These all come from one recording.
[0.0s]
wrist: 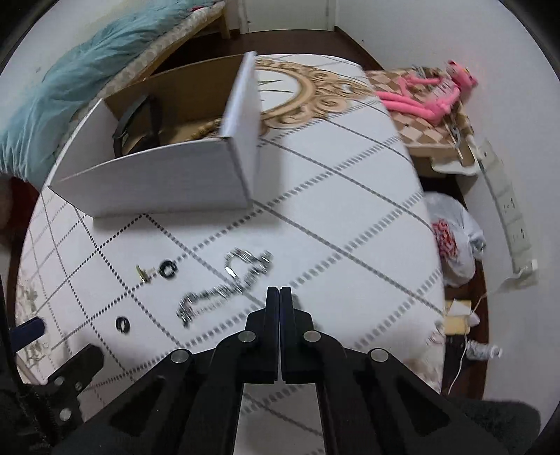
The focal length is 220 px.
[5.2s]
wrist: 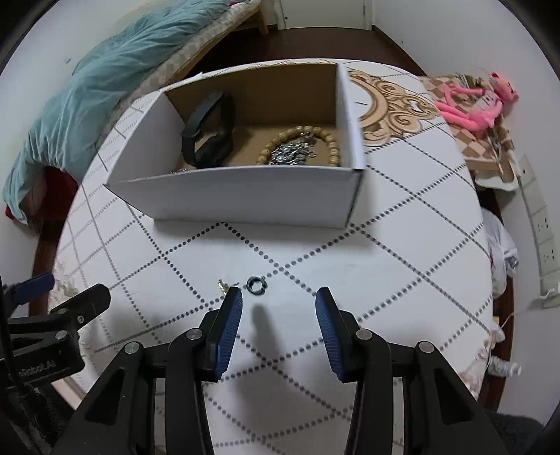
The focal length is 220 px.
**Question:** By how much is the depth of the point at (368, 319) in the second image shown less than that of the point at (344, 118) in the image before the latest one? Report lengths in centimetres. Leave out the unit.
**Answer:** 5.8

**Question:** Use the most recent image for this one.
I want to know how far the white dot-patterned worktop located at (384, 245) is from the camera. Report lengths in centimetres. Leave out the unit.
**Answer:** 14.3

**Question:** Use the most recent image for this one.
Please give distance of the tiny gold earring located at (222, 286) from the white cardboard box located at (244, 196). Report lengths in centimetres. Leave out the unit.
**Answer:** 6.9

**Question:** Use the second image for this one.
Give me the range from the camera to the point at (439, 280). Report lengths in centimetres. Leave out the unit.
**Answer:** 12.6

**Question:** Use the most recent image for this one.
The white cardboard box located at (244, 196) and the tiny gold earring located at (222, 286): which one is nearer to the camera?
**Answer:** white cardboard box

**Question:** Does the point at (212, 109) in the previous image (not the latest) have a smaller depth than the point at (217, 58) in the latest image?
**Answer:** Yes

